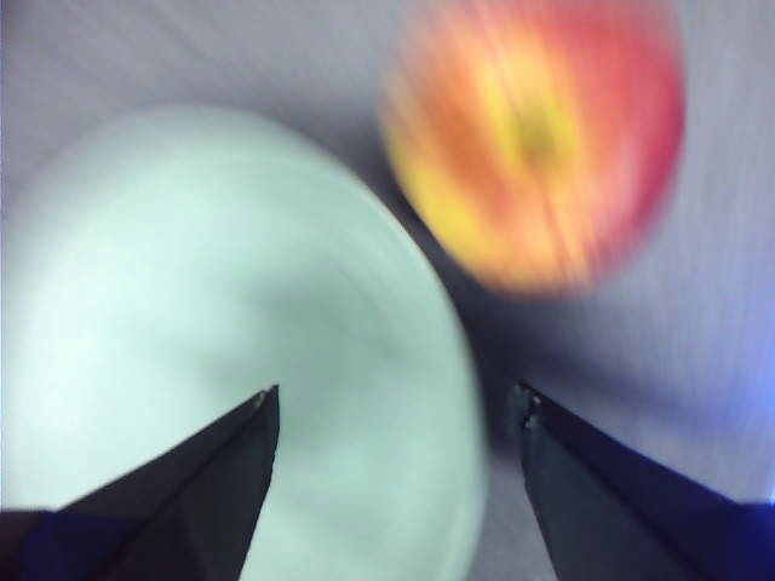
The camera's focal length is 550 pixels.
[request] Whether the plate at 183,328 is to the gripper's right. Answer in JSON.
[reply] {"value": false}
[request] What is the projected distance from the fingertips to the plate at 183,328 along the approach direction, in metres? Roughly is fine. Answer in JSON.
[reply] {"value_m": 0.09}
[request] For alignment with the apple at 533,144, is a left correction of the hand required? Answer in JSON.
[reply] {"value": false}
[request] How much farther forward along the gripper's pointing direction is the apple at 533,144 than the fingertips, in metres? Roughly is fine. Answer in JSON.
[reply] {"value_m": 0.01}
[request] need the TCP aimed at the apple at 533,144, camera frame up or down? Answer in JSON.
[reply] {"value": "up"}
